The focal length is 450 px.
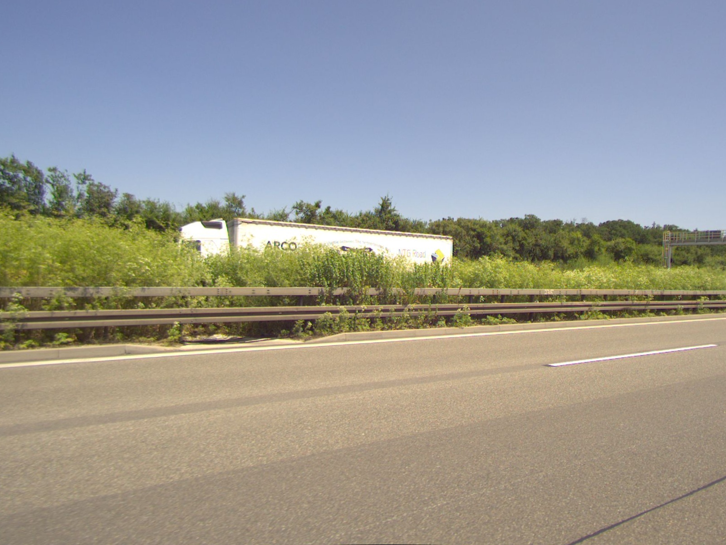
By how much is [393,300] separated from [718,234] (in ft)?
196

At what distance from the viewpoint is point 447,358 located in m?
7.98

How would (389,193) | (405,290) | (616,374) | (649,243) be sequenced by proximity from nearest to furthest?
(616,374) → (405,290) → (389,193) → (649,243)

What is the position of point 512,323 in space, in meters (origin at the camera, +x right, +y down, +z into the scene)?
(4.53, 1.47, 13.26)

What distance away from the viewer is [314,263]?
436 inches

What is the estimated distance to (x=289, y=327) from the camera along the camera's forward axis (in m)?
10.7

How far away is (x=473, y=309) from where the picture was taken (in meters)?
13.1

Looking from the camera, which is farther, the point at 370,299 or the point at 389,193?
the point at 389,193

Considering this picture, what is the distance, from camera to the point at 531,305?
14157 millimetres

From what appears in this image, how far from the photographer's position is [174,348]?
8962 mm

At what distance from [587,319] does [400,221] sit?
2942 cm

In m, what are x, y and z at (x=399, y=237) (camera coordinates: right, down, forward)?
(2.25, -2.07, 27.15)

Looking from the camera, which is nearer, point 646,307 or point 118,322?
point 118,322

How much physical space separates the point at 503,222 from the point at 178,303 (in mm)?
46435

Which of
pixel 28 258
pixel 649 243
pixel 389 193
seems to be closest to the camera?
pixel 28 258

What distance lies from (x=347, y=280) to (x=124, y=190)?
27199mm

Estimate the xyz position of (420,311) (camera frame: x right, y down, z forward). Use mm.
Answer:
(1567, 1004, 11978)

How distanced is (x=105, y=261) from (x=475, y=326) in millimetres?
9084

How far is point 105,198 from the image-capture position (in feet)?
103

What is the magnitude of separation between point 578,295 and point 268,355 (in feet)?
40.1

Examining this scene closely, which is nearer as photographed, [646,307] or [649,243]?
[646,307]

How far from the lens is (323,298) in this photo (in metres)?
11.3

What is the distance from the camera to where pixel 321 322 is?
35.9ft
